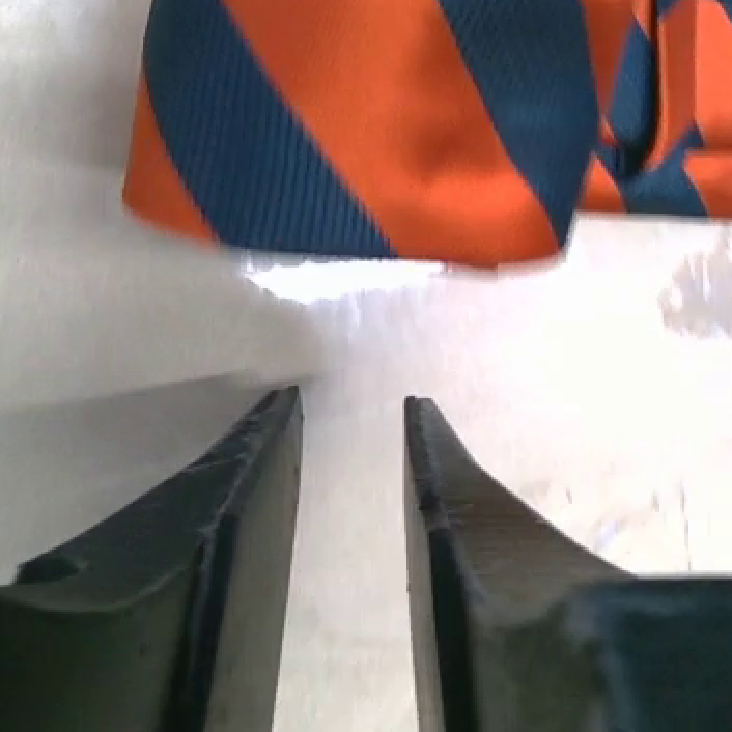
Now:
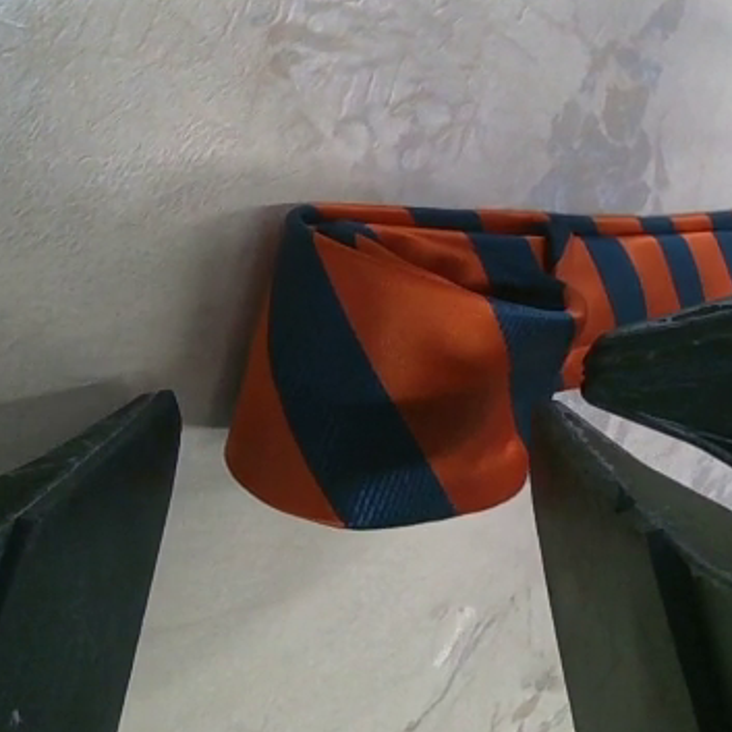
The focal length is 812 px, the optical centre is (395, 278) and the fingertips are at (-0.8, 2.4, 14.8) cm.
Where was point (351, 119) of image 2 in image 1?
out of view
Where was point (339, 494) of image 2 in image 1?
[205, 194]
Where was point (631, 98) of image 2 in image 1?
out of view
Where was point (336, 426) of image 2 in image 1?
[200, 107]
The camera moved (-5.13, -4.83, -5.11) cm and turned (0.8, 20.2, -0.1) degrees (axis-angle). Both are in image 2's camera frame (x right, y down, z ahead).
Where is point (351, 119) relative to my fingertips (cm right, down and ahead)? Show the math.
Match in image 1: out of view, so can't triangulate
Estimated depth ≈ 18.1 cm
Right of the camera = (x - centre x) * depth / focal length = (351 - 395) * 18.1 / 812 = -1.0 cm
Down from the camera = (y - centre y) * depth / focal length = (119 - 278) * 18.1 / 812 = -3.5 cm
From the fingertips = (right, down, depth) - fingertips = (-1.0, -3.5, 18.1) - (-0.8, 2.4, 14.8) = (-0.2, -5.9, 3.3) cm
Would the fingertips close on that exact spot? no
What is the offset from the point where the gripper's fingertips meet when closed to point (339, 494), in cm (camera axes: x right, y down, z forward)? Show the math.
Match in image 1: (205, 194)
Lens distortion: small
Without the rotation = (205, 194) rotated by (-0.8, -20.2, 0.1) degrees = (-139, 192)
Parallax in x = -139 - 339 = -478 px
Pixels from centre = -139 - 395 = -534 px
Depth = (focal length * move right - pixels from centre * move ahead) / parallax = (812 * (-5.13) - (-534) * (-5.11)) / (-478) = (-4165.56 - 2728.74) / (-478) = -6894.3 / (-478) = 14.4 cm
Right of the camera = (x - centre x) * depth / focal length = (339 - 395) * 14.4 / 812 = -1.0 cm
Down from the camera = (y - centre y) * depth / focal length = (494 - 278) * 14.4 / 812 = 3.8 cm
From the fingertips = (right, down, depth) - fingertips = (-1.0, 3.8, 14.4) - (-0.8, 2.4, 14.8) = (-0.2, 1.4, -0.4) cm
Would the fingertips close on that exact spot? yes
